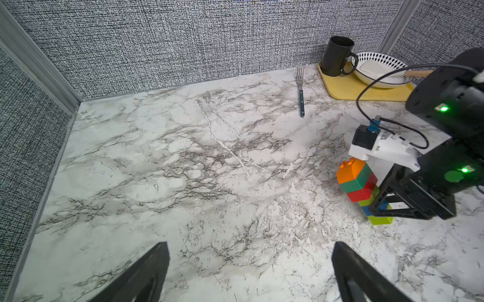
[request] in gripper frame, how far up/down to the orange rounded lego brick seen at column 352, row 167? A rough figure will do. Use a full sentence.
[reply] The TCP, moving up or down in the end effector's frame to center on the orange rounded lego brick seen at column 352, row 167, needs to go 6 centimetres down.
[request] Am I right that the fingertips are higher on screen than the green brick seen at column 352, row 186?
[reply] No.
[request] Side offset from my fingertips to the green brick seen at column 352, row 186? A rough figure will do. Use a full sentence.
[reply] The left-right offset of the green brick seen at column 352, row 186 with respect to the end effector is 18 centimetres to the right.
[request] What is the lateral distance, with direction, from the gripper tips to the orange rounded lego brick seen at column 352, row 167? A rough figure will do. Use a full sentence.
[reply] The sideways correction needed to align the end effector with the orange rounded lego brick seen at column 352, row 167 is 17 centimetres to the right.
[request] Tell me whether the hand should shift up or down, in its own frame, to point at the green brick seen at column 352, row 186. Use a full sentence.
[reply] For pointing at the green brick seen at column 352, row 186, the required vertical shift in the tool frame is down.
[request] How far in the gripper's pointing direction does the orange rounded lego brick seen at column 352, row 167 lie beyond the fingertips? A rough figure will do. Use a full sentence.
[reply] The forward distance from the fingertips along the gripper's axis to the orange rounded lego brick seen at column 352, row 167 is 18 centimetres.
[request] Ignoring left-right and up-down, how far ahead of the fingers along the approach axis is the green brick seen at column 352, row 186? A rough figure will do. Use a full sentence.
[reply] For the fingertips to be even with the green brick seen at column 352, row 186, the arm must advance 17 centimetres.
